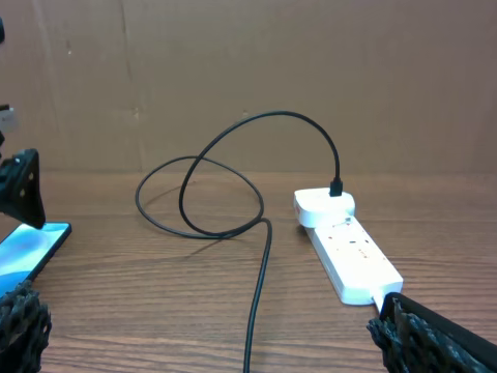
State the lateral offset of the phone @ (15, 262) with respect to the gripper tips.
24 cm to the left
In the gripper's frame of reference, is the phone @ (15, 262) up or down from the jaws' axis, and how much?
17 cm down
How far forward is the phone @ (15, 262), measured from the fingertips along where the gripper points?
24 cm
